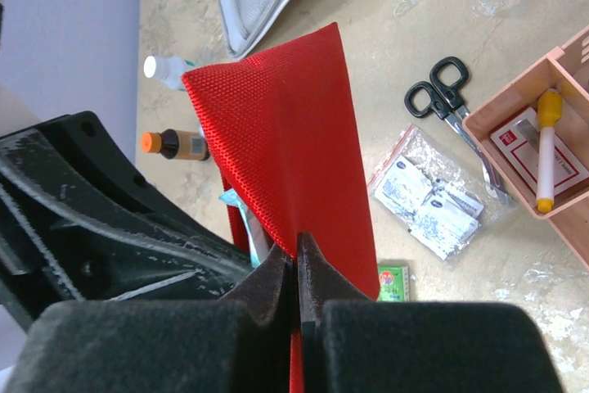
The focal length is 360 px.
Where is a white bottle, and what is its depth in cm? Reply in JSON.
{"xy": [164, 69], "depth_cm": 47.7}
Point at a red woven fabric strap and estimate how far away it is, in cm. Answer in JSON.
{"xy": [272, 102], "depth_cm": 11.0}
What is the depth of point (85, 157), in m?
0.15
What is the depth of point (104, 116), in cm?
67.5
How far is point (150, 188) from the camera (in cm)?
16.9
